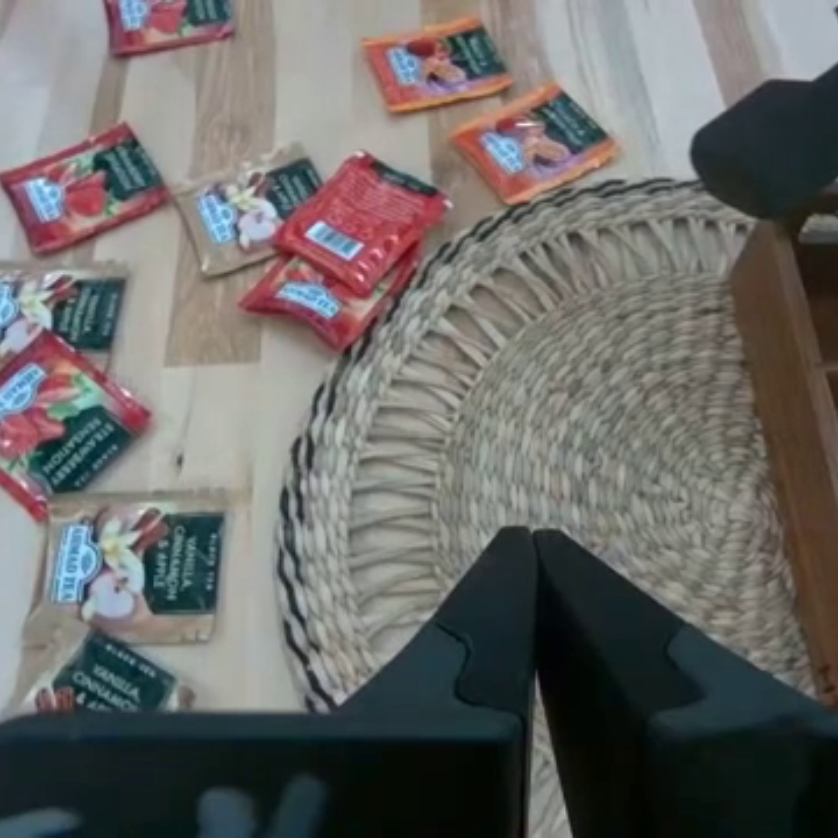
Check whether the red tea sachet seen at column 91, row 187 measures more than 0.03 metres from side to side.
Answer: Yes
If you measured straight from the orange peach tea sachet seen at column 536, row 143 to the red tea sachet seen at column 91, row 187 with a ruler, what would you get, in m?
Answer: 0.243 metres
